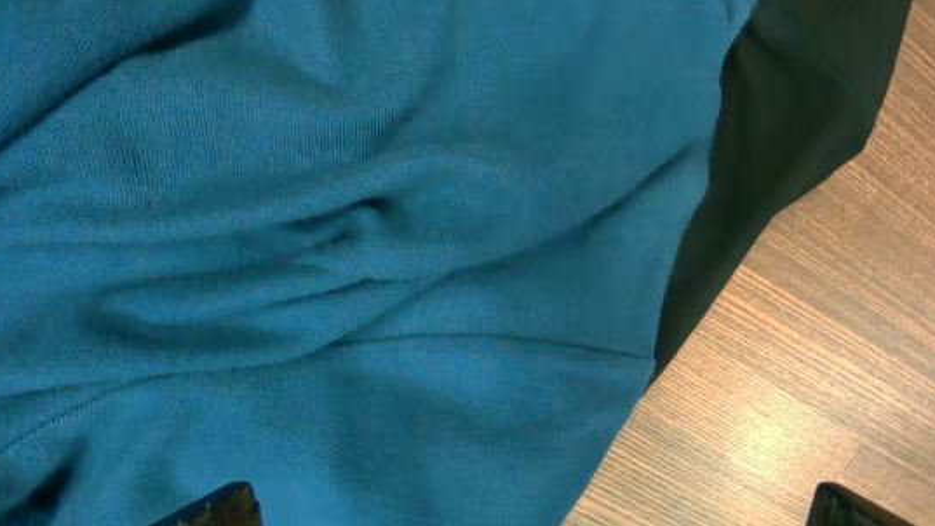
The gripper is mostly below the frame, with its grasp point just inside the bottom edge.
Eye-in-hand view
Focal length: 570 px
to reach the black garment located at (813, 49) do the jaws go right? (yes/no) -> Yes
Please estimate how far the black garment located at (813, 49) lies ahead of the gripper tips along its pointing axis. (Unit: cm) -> Approx. 17.0 cm.
